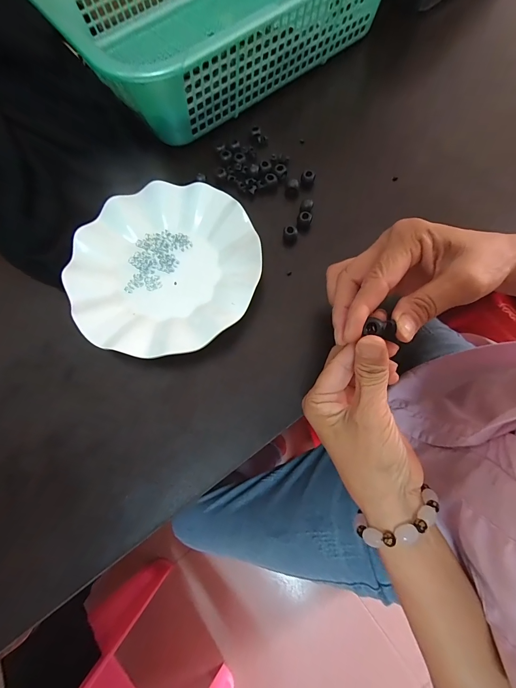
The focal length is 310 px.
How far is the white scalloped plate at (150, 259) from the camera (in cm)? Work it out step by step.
Opposite edges: (61, 272), (261, 272)
Physical size ≈ 19.8 cm
Size in pixels = 261 - 61 = 200 px
Depth = focal length * physical size / size in pixels = 310 * 19.8 / 200 = 30.7 cm
